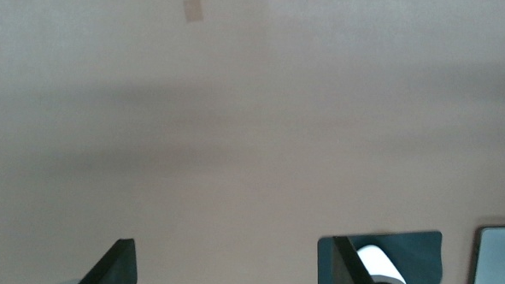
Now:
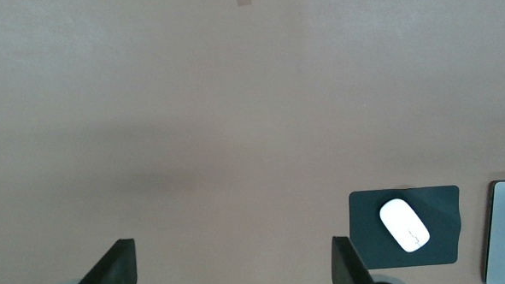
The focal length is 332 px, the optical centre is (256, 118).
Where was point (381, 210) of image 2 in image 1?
hidden
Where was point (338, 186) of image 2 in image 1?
[305, 231]
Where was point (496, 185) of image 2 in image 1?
[484, 232]
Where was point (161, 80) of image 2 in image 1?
[95, 108]
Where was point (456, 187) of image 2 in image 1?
[439, 233]
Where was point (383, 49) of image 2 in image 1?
[361, 76]
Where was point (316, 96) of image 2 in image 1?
[281, 130]
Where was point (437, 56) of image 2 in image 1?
[424, 86]
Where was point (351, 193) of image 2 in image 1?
[320, 238]
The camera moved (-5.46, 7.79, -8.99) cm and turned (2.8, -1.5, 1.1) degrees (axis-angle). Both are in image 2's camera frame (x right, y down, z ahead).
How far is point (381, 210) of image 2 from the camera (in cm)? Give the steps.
Match in image 1: hidden, so can't triangulate
Depth by eye ≈ 59.8 cm
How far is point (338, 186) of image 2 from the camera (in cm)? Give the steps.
Match in image 1: (305, 231)
Lens distortion: small
Without the rotation = (305, 231) rotated by (-2.8, 1.5, -1.1) degrees = (317, 249)
Disparity in y = 249 - 186 = 63 px
Pixels from centre = 249 - 118 = 131 px
Depth = (focal length × move down - pixels from centre × move ahead) / disparity = (332 × 7.79 - 131 × (-8.99)) / 63 = (2586.28 - (-1177.69)) / 63 = 3763.97 / 63 = 59.7 cm
